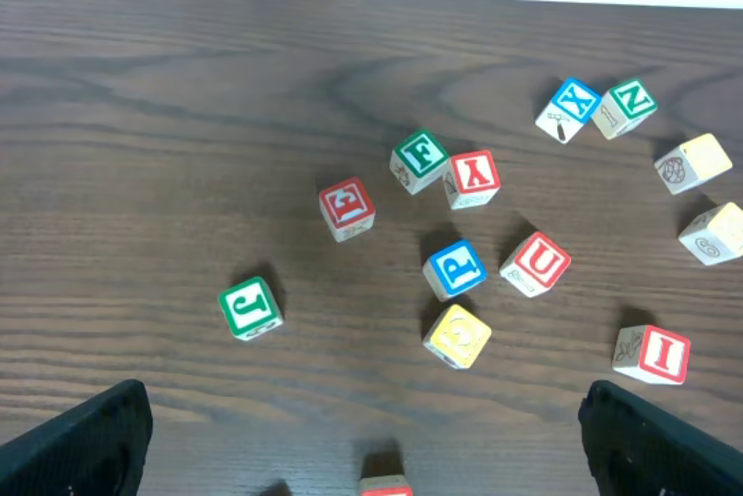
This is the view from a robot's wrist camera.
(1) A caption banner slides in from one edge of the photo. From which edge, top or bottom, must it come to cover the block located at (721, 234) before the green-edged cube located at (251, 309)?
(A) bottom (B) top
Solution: B
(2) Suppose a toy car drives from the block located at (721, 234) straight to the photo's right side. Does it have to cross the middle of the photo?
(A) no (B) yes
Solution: A
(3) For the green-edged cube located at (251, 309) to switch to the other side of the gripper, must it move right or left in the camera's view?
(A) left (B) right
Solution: B
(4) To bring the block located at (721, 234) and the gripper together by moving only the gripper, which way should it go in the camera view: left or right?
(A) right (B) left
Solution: A
